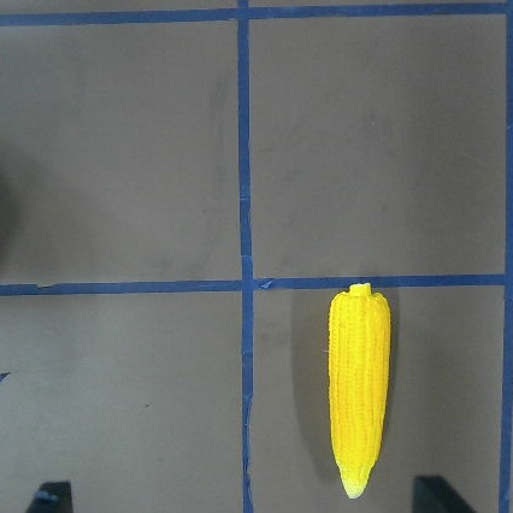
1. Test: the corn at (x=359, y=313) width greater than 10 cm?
No.
